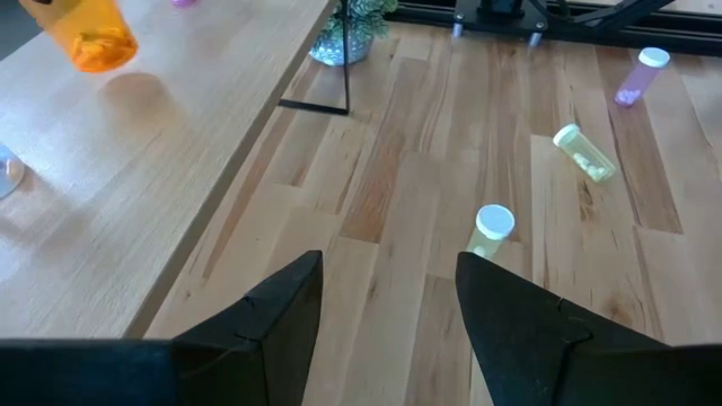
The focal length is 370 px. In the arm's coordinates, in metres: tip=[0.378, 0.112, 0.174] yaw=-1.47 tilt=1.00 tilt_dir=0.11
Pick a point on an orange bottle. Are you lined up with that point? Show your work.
Orange bottle: at (84, 23)
Where the gripper would land if lowered vertically: (387, 394)
Gap right in the image ≈ -0.171 m
Gap up in the image ≈ 0.161 m
Image right, in the arm's axes = (cos(yaw), sin(yaw)) = (cos(-1.47), sin(-1.47)) = (0.101, -0.995)
Image up, in the arm's axes = (-sin(yaw), cos(yaw)) = (0.995, 0.101)
Move = gap right × image right + gap up × image up = -0.171 × (0.101, -0.995) + 0.161 × (0.995, 0.101) = (0.143, 0.186) m
Target = tip + move = (0.378, 0.112) + (0.143, 0.186) = (0.521, 0.298) m
Length of the move = √(0.143² + 0.186²) = 0.235 m
Lined up (within 0.02 m)? 0.235 ≥ 0.02, so no
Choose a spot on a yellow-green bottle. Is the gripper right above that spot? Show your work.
Yellow-green bottle: at (494, 218)
Where the gripper would land if lowered vertically: (387, 394)
Gap right in the image ≈ 0.083 m
Gap up in the image ≈ 0.104 m
Image right, in the arm's axes = (cos(yaw), sin(yaw)) = (cos(-1.47), sin(-1.47)) = (0.101, -0.995)
Image up, in the arm's axes = (-sin(yaw), cos(yaw)) = (0.995, 0.101)
Move = gap right × image right + gap up × image up = 0.083 × (0.101, -0.995) + 0.104 × (0.995, 0.101) = (0.112, -0.072) m
Target = tip + move = (0.378, 0.112) + (0.112, -0.072) = (0.490, 0.040) m
Length of the move = √(0.112² + (-0.072)²) = 0.133 m
Lined up (within 0.02 m)? 0.133 ≥ 0.02, so no
